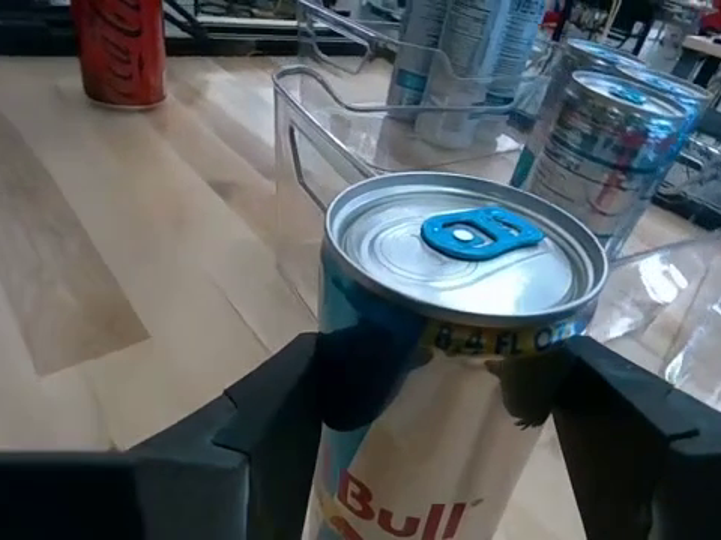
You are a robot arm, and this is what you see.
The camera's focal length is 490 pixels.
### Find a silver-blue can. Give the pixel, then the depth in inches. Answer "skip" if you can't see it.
(452, 345), 3 inches

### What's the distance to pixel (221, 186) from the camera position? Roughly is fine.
Around 13 inches

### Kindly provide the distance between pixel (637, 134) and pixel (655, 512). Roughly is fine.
Around 7 inches

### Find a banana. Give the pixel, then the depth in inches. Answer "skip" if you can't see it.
skip

